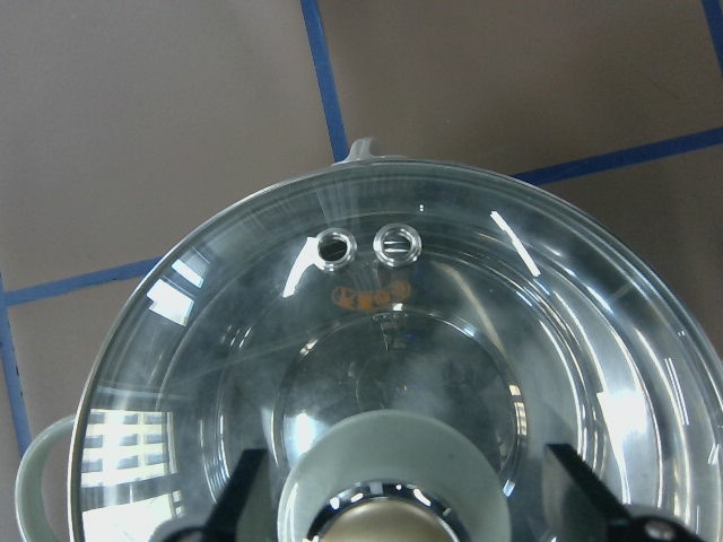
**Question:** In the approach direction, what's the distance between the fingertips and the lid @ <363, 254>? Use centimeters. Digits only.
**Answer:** 6.4

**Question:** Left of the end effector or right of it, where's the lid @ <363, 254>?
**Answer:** left

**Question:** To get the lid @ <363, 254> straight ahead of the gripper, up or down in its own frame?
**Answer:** up

